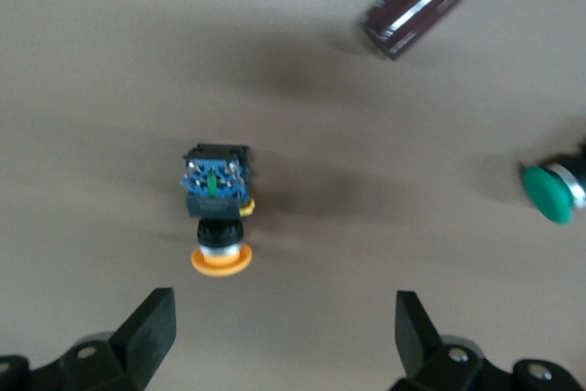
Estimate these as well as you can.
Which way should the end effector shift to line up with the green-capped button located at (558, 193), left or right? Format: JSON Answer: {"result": "right"}
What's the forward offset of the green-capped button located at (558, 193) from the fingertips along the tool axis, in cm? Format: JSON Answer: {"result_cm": 5.8}
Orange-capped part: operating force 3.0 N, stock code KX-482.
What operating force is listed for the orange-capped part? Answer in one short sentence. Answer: The listed operating force is 3.0 N.
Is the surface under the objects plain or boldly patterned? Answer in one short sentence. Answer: The surface is plain, with only soft shadows on it.
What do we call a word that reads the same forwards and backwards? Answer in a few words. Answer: A palindrome
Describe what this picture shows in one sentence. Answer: Two black gripper fingers reach in from the bottom of the view over a pale surface holding an orange-capped push button with a blue and black body, a partly visible green-capped part, and a shiny dark reddish-brown object at the top edge.
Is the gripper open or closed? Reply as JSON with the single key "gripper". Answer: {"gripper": "open"}
